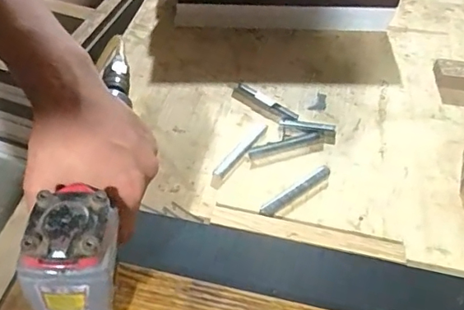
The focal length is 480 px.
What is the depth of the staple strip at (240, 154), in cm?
53.0
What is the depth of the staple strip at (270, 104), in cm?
58.7
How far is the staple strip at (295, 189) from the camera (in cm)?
50.3
